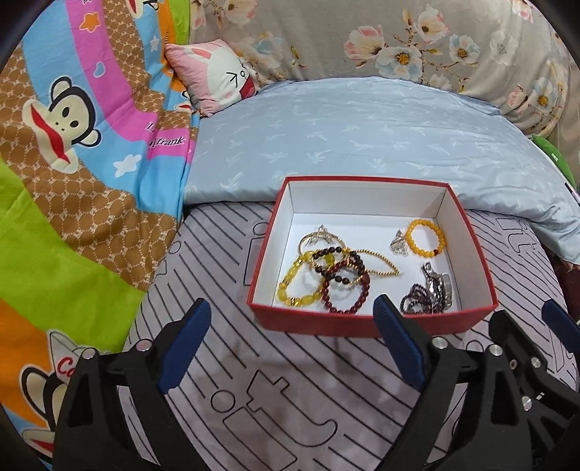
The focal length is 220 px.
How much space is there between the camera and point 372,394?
0.508ft

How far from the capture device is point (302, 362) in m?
0.188

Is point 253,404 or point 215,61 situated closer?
point 253,404

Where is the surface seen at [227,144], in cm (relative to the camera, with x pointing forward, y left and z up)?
(45.9, 14.0, 20.5)

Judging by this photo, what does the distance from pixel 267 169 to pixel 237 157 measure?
0.290 ft

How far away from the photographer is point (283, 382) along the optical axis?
176mm

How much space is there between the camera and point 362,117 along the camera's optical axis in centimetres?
50.0

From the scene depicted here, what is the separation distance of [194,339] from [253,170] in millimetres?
314

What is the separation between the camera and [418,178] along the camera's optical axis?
302 millimetres

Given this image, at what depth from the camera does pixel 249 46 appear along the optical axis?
2.333 feet

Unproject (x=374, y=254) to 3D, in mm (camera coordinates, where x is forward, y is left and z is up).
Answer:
(260, -104, -24)

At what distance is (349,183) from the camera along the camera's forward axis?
27.6cm

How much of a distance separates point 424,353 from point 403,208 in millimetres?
261

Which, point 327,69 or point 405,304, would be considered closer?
point 405,304

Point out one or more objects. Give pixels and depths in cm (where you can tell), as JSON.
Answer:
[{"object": "gold bangle", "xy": [319, 236]}, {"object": "thin gold chain", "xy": [377, 266]}, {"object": "yellow bead bracelet", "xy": [297, 279]}, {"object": "striped sheet", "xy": [290, 399], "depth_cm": 16.4}, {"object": "blue pillow", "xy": [363, 138], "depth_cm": 40.9}]

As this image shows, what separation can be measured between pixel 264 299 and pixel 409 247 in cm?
19.1

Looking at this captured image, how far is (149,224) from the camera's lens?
0.342m

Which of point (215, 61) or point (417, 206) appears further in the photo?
point (215, 61)
